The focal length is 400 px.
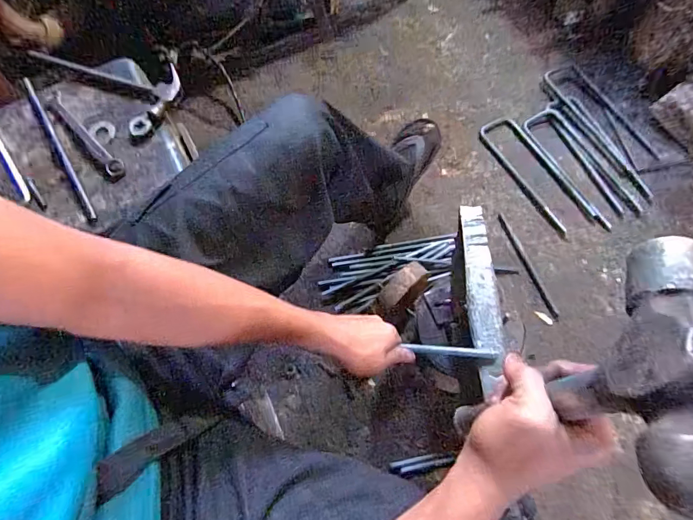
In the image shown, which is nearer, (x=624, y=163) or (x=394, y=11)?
(x=624, y=163)

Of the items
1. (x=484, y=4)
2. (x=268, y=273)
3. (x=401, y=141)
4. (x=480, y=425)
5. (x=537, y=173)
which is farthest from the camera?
(x=484, y=4)

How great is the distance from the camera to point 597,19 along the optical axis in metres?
1.17

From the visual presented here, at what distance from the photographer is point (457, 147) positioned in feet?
3.68

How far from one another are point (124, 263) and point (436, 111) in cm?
105.3

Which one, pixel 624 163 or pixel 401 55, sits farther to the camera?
pixel 401 55

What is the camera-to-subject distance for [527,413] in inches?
10.10

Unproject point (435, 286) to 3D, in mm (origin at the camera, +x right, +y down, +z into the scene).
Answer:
(166, 50, 755)

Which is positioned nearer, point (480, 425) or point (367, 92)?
point (480, 425)

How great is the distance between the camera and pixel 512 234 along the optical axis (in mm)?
999

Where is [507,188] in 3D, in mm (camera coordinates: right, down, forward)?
(424, -188, 1059)

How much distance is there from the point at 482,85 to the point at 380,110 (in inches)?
12.56

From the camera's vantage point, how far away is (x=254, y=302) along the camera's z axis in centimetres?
38.9

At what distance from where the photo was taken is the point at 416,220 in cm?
104.3

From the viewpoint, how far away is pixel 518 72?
1.22 metres

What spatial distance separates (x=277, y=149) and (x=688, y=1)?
1187 mm

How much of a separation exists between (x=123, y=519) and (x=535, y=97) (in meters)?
1.31

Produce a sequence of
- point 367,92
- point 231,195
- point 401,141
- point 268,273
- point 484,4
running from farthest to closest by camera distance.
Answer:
1. point 484,4
2. point 367,92
3. point 401,141
4. point 268,273
5. point 231,195

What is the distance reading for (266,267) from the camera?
51.9cm

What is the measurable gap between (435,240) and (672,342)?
80.6 cm

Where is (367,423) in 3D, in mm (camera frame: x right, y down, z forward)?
(45, 349, 861)

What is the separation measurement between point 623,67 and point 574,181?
363 mm

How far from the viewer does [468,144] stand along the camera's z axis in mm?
1121
